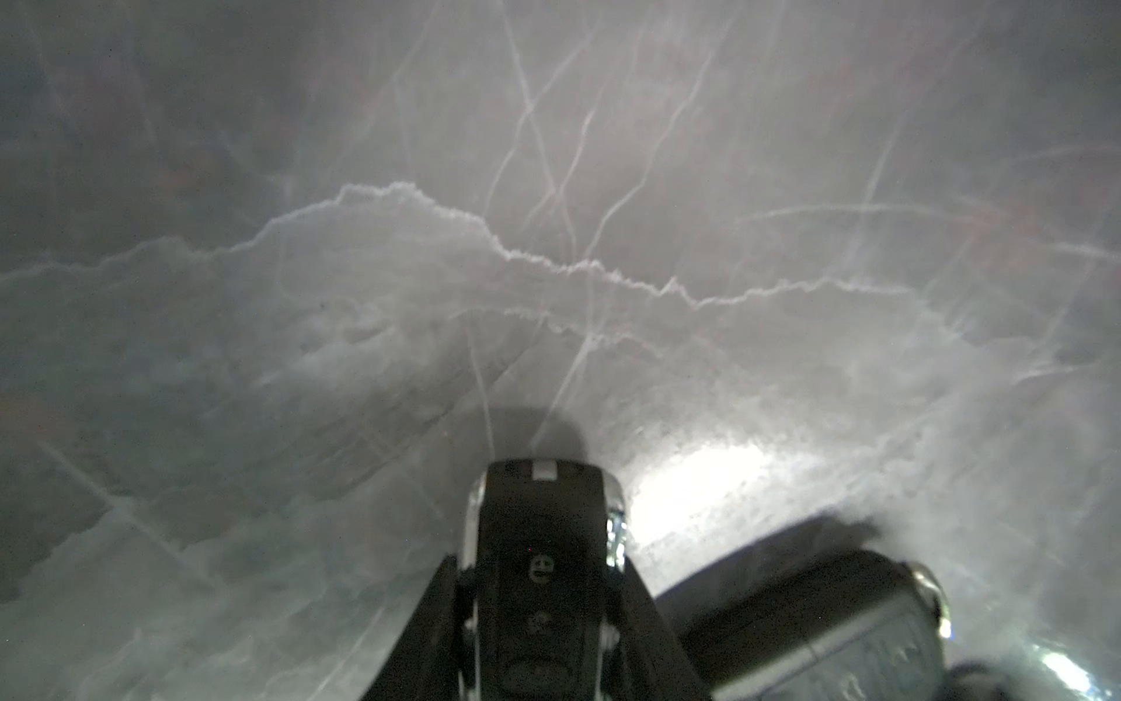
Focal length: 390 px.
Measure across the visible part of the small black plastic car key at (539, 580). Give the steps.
Real size: about 3.4 cm
Endpoints: (459, 580), (622, 580)
Size in pixels = 622 - 459 = 163 px
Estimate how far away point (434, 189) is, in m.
0.09
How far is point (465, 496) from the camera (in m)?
0.10
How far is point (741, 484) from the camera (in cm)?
9.8
